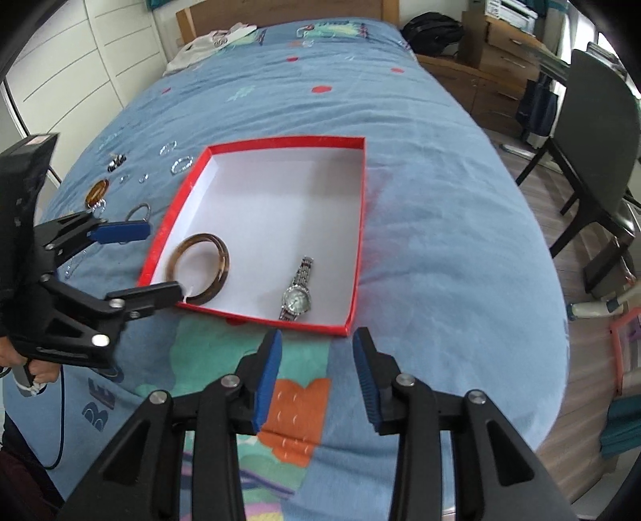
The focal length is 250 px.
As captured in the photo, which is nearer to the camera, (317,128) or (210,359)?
(210,359)

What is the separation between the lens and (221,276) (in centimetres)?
21.5

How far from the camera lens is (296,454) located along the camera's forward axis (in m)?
0.146

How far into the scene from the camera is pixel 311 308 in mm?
200

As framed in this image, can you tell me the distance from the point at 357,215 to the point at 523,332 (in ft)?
0.656

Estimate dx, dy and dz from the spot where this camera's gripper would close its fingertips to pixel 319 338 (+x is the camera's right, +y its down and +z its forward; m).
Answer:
(0.001, 0.016, 0.055)

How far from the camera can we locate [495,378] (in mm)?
146

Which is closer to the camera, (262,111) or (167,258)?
(167,258)

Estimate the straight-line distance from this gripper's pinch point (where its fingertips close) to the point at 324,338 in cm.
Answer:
5.7

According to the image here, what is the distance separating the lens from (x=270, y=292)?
8.45 inches

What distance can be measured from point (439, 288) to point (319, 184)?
6.61 inches

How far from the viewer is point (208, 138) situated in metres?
0.352

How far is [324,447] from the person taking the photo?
14.7 cm

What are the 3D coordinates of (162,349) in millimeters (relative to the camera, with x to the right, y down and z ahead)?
(-152, 78, 198)

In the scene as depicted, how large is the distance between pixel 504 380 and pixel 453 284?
9.8 centimetres

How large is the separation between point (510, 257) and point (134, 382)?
0.418 metres

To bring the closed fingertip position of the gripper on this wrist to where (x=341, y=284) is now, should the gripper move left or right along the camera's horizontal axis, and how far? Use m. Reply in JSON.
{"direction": "right", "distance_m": 0.020}

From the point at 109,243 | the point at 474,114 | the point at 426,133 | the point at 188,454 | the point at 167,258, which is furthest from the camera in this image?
the point at 474,114

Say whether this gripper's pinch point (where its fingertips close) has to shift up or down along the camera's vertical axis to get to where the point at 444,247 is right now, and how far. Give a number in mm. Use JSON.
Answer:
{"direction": "up", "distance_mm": 57}

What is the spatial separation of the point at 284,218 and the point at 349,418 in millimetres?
196

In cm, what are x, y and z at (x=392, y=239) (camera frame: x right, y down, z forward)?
(6.9, -2.8, 21.7)

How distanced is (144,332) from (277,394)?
0.158 meters

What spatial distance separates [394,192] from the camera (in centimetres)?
24.4

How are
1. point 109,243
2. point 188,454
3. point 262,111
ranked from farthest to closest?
point 262,111 > point 109,243 > point 188,454

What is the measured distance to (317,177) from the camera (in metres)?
0.269

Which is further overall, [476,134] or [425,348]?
[476,134]

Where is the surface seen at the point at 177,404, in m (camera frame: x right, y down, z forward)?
(-0.046, 0.045, 0.063)
